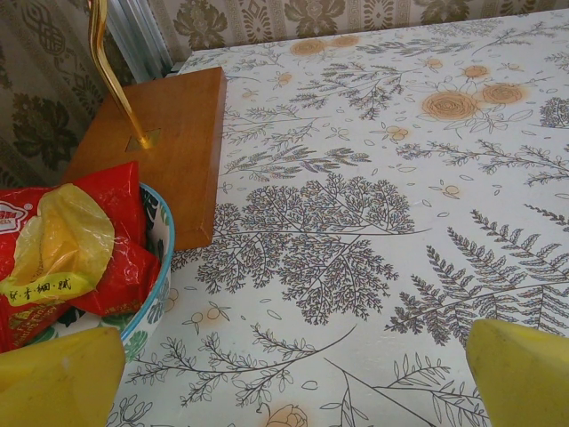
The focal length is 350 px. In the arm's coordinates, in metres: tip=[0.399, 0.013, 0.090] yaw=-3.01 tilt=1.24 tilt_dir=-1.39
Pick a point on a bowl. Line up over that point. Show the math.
Bowl: at (137, 326)
Going straight down, the gripper lands at: (321, 416)
Error right in the picture: about -0.065 m
Error up in the picture: about 0.022 m
Picture right, in the arm's axes = (cos(yaw), sin(yaw)) = (cos(-3.01), sin(-3.01)) = (-0.991, -0.131)
Picture up, in the arm's axes = (-sin(yaw), cos(yaw)) = (0.131, -0.991)
Move = error right * picture right + error up * picture up = -0.065 * (-0.991, -0.131) + 0.022 * (0.131, -0.991) = (0.067, -0.013) m
Target = tip + move = (0.399, 0.013) + (0.067, -0.013) = (0.466, 0.000) m
Distance to move = sqrt(0.067^2 + (-0.013)^2) = 0.068 m
Lined up before the move (within 0.02 m)? 0.068 >= 0.02, so no
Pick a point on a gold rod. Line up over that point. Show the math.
Gold rod: at (98, 20)
Going straight down, the gripper lands at: (321, 416)
Error right in the picture: about -0.117 m
Error up in the picture: about 0.202 m
Picture right, in the arm's axes = (cos(yaw), sin(yaw)) = (cos(-3.01), sin(-3.01)) = (-0.991, -0.131)
Picture up, in the arm's axes = (-sin(yaw), cos(yaw)) = (0.131, -0.991)
Move = error right * picture right + error up * picture up = -0.117 * (-0.991, -0.131) + 0.202 * (0.131, -0.991) = (0.142, -0.185) m
Target = tip + move = (0.399, 0.013) + (0.142, -0.185) = (0.541, -0.172) m
Distance to move = sqrt(0.142^2 + (-0.185)^2) = 0.233 m
Lined up before the move (within 0.02 m)? 0.233 >= 0.02, so no
